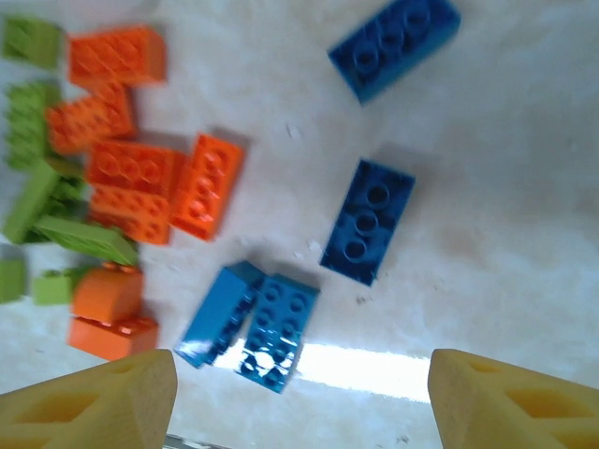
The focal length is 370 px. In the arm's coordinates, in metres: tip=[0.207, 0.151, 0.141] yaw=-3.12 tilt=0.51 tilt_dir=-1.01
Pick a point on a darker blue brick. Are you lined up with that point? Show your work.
Darker blue brick: at (367, 222)
Going straight down, the gripper lands at: (362, 283)
Error right in the picture ≈ 0.005 m
Error up in the picture ≈ 0.037 m
Picture right, in the arm's axes = (cos(yaw), sin(yaw)) = (cos(-3.12), sin(-3.12)) = (-1.000, -0.022)
Picture up, in the arm's axes = (-sin(yaw), cos(yaw)) = (0.022, -1.000)
Move = error right × picture right + error up × picture up = 0.005 × (-1.000, -0.022) + 0.037 × (0.022, -1.000) = (-0.004, -0.037) m
New position = tip + move = (0.207, 0.151) + (-0.004, -0.037) = (0.203, 0.114) m
Length of the move = √((-0.004)² + (-0.037)²) = 0.037 m
Lined up (within 0.02 m)? 0.037 ≥ 0.02, so no
